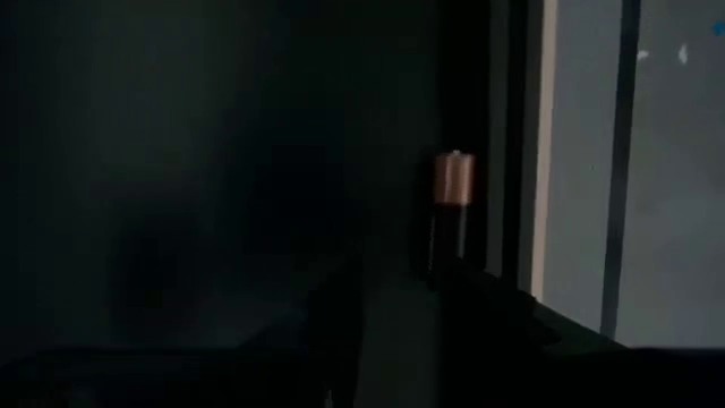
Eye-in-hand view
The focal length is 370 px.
the copper-ended battery at (452, 215) separation from fingertips:
2.8 cm
